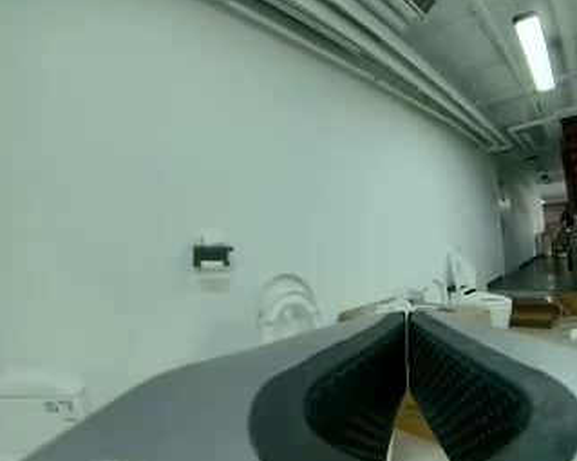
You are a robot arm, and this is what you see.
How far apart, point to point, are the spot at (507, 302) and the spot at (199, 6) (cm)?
Just about 351.3 centimeters.
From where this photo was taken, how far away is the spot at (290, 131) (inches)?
It's roughly 68.7 inches from the lens.
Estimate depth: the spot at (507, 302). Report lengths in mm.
2137 millimeters.
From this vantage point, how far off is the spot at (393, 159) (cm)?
Close to 227.6 centimeters.
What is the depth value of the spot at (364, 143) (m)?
Depth: 2.091 meters.
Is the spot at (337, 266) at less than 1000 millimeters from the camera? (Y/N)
N
